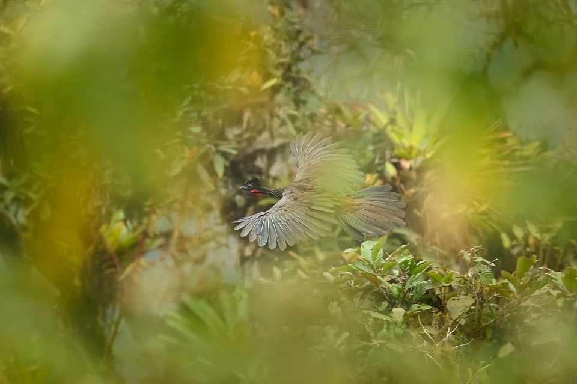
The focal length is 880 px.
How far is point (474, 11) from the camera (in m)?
4.245
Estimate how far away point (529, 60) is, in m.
4.116
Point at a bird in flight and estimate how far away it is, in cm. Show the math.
Location: (321, 199)
Endpoints: (232, 222), (398, 194)
Size in pixels = sqrt((398 - 232)**2 + (222 - 194)**2) = 168 px
Physical size ~ 66.0 cm
Depth = focal length * physical size / size in pixels = 880 * 66.0 / 168 = 345.7 cm
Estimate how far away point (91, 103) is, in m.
3.506
